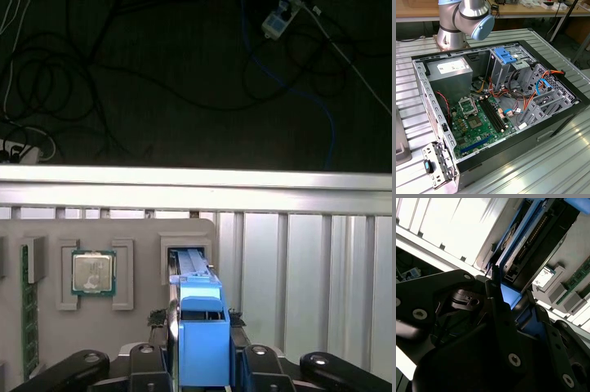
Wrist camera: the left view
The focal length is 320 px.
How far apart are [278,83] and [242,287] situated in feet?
3.19

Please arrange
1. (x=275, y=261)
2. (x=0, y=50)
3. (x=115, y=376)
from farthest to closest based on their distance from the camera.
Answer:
(x=0, y=50), (x=275, y=261), (x=115, y=376)

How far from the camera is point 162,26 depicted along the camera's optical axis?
1076 millimetres

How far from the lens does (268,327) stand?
0.958 ft

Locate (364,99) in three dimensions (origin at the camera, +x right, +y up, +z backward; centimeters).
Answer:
(56.9, 32.5, -113.9)

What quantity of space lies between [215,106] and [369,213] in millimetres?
859

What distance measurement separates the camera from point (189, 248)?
24.2cm

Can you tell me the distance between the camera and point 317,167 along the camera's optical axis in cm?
112.7

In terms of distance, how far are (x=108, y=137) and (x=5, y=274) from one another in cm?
85.7

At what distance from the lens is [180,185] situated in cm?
28.7

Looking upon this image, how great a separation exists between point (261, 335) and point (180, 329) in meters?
0.19

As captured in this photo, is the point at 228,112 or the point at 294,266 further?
the point at 228,112

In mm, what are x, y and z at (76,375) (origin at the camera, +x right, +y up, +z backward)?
(-35, -52, -90)

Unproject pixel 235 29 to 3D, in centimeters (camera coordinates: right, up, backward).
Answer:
(13.2, 56.0, -109.8)

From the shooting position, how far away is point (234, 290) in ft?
0.95

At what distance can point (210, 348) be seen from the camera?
0.12 meters

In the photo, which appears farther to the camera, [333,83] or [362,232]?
[333,83]

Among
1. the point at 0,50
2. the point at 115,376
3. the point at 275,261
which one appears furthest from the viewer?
the point at 0,50

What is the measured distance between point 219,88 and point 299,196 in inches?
34.51

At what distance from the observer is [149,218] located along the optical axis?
28.3cm

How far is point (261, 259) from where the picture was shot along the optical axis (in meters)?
0.29

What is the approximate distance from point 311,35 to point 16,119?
40.80 inches
